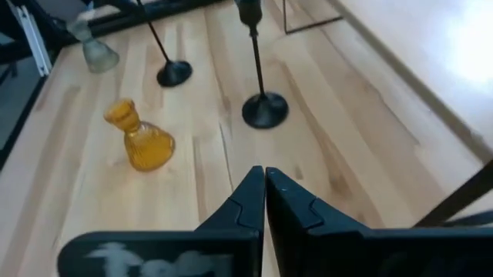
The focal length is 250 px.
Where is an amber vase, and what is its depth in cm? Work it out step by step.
Location: (149, 142)
Endpoints: (108, 107), (163, 163)
Apparent size = sqrt((163 - 108)^2 + (163 - 107)^2) = 78 px
True size: about 10.0 cm
Depth = focal length * true size / apparent size = 250 * 10.0 / 78 = 32.1 cm
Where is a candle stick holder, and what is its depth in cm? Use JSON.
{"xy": [266, 108], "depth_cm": 35.4}
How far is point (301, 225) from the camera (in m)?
0.06
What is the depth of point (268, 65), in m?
0.44
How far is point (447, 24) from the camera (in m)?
0.20
